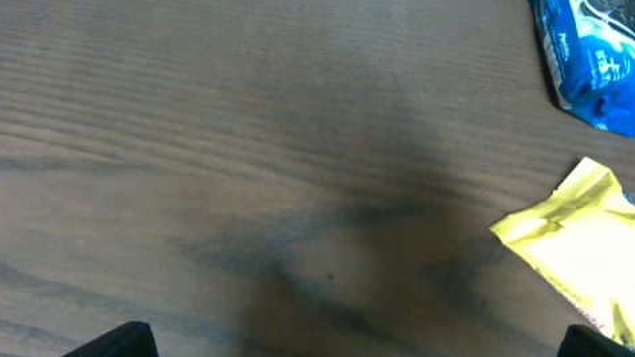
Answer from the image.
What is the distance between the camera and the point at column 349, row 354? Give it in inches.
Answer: 7.3
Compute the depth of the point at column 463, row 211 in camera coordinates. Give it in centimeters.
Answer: 21.0
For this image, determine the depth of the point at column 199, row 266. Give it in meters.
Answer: 0.205
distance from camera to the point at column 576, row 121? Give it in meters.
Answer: 0.229
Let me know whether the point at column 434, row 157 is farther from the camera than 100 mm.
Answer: yes
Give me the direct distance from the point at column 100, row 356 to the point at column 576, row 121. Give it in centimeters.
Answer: 24.3
